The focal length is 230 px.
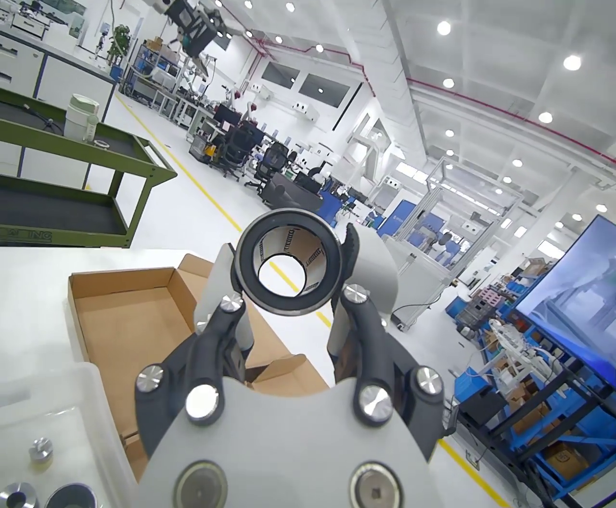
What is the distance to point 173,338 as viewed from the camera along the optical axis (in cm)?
50.1

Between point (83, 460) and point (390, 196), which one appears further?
point (390, 196)

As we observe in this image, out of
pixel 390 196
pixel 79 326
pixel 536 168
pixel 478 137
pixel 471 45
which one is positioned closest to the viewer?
pixel 79 326

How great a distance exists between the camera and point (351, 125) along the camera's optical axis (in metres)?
6.27

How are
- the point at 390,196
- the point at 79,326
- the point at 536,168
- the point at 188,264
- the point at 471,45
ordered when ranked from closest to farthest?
the point at 79,326 < the point at 188,264 < the point at 471,45 < the point at 536,168 < the point at 390,196

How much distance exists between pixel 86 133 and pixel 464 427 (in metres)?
2.95

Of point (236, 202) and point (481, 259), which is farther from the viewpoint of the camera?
point (481, 259)

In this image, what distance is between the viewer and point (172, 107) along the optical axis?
517.4 cm

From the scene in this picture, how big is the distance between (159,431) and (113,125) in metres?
4.31

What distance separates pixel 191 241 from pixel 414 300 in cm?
246.7

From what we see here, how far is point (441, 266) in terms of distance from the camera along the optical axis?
8.464 ft

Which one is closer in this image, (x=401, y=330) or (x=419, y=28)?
(x=401, y=330)

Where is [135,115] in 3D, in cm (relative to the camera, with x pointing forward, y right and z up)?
(417.5, -316.6, 243.7)

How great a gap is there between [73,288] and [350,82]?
7471mm

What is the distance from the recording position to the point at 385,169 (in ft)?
22.75

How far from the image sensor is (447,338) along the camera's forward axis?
3.30m

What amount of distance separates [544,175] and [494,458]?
17.305ft

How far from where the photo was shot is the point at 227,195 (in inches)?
134.53

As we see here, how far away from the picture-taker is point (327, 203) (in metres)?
5.14

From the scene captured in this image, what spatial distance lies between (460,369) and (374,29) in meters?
4.96

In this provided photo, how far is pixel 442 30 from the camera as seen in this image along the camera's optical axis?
10.028 feet

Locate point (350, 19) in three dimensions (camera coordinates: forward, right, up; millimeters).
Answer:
(3418, 742, 3539)

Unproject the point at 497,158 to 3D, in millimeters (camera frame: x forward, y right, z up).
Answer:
(4922, 4388, 1934)
